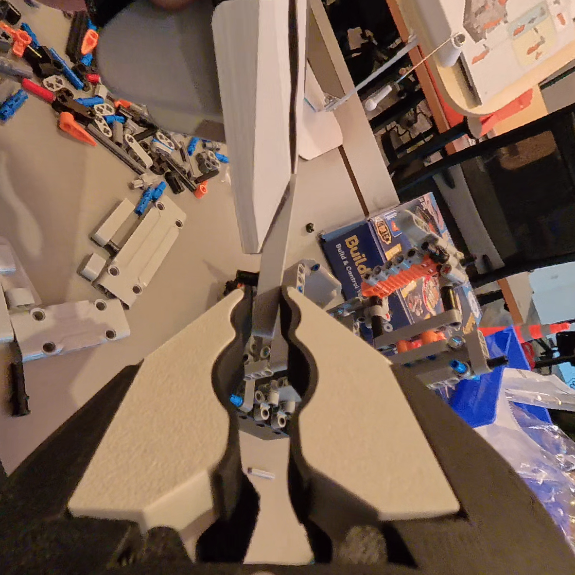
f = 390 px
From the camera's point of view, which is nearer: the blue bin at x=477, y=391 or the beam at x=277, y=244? Going with the beam.
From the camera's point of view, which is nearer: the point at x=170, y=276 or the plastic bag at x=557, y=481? Going with the point at x=170, y=276.
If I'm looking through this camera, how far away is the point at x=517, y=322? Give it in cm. It's about 162.8 cm away.
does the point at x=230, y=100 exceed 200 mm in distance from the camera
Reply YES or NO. NO.
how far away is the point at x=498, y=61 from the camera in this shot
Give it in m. It's roughly 0.419 m from the lens.
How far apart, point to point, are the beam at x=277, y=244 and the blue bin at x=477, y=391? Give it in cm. Approximately 39.2 cm.
